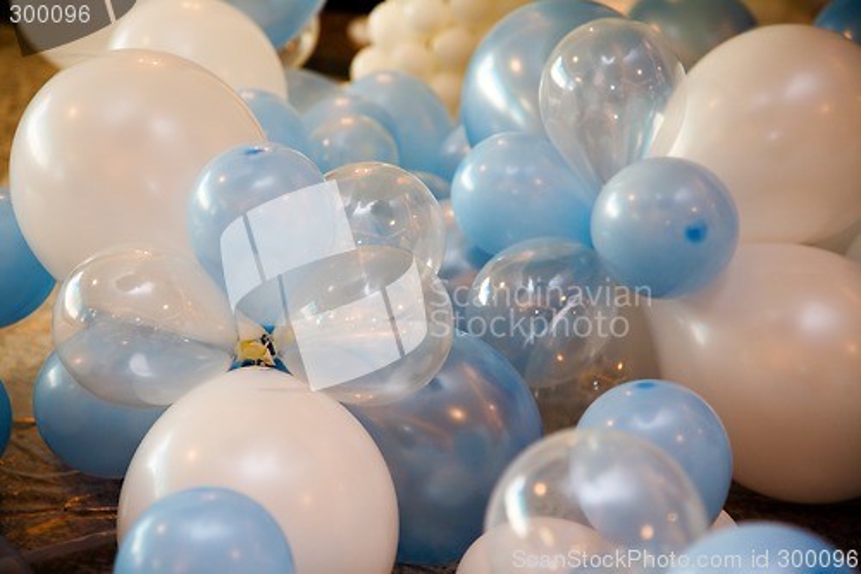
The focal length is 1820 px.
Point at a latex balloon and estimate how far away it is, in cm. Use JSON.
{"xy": [119, 154], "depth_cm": 187.0}
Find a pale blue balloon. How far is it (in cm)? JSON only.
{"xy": [519, 193], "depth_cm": 201.7}
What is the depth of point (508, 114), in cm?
220.8
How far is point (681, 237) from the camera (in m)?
1.846
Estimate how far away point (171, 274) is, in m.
1.772
